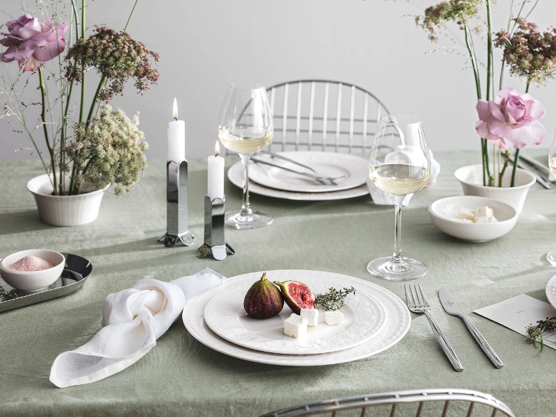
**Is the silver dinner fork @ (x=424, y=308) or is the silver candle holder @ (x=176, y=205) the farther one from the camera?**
The silver candle holder is farther.

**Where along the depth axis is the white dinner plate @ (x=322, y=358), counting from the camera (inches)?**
43.6 in.

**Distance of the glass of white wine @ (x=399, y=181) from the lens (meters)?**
It's 1.306 m away.

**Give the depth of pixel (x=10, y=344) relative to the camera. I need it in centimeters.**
116.4 cm, roughly.

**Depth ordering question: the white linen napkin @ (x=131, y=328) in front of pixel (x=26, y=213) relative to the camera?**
Yes

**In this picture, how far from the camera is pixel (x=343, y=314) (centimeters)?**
Roughly 120.4 cm.

